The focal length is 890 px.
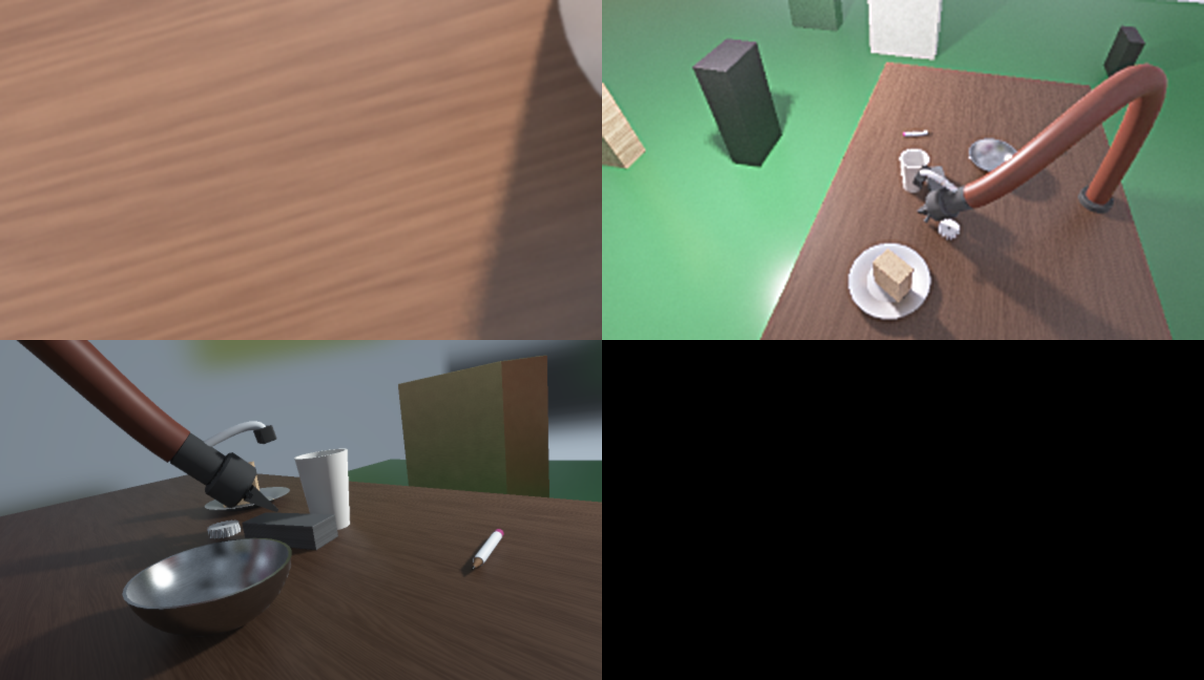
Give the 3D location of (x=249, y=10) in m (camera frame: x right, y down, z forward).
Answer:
(-0.008, -0.025, 0.142)

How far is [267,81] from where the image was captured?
140mm

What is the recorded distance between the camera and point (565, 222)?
14.1 centimetres

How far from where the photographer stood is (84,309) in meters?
0.129

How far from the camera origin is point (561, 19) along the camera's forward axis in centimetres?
14.8

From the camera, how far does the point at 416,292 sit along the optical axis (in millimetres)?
136

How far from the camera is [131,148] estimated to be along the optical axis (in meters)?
0.135

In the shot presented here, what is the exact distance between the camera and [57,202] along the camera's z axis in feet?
0.433

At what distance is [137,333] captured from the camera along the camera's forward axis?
0.129 m

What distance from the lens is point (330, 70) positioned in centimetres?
14.2
